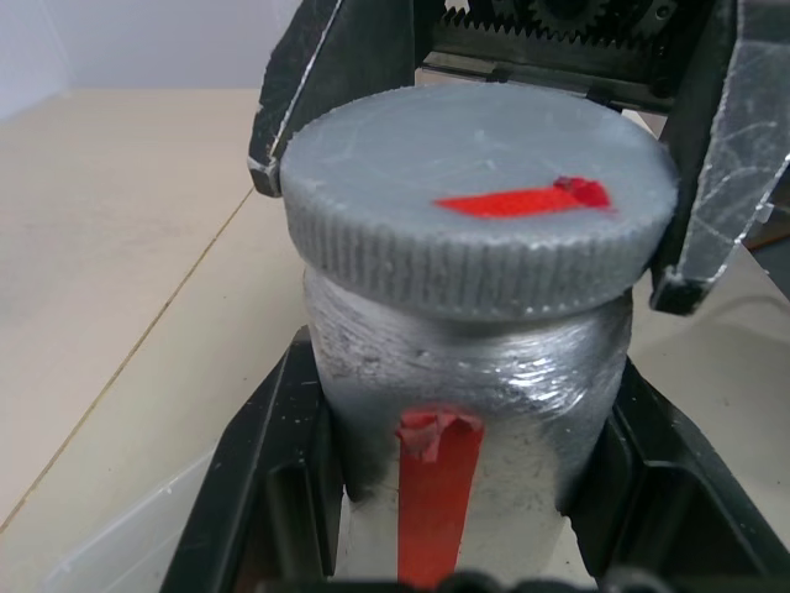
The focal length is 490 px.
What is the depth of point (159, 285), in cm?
34.4
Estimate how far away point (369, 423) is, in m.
0.062
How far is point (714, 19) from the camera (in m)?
0.063
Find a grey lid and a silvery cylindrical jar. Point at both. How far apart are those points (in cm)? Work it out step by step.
Grey lid: at (520, 147), depth ≈ 5.9 cm
Silvery cylindrical jar: at (462, 441), depth ≈ 5.7 cm
Difference in the image plane ≈ 3.6 cm
Depth difference = 5.9 - 5.7 = 0.2 cm
Total distance = √(difference in the image plane² + depth difference²) = √(3.6² + 0.2²) = 3.6 cm
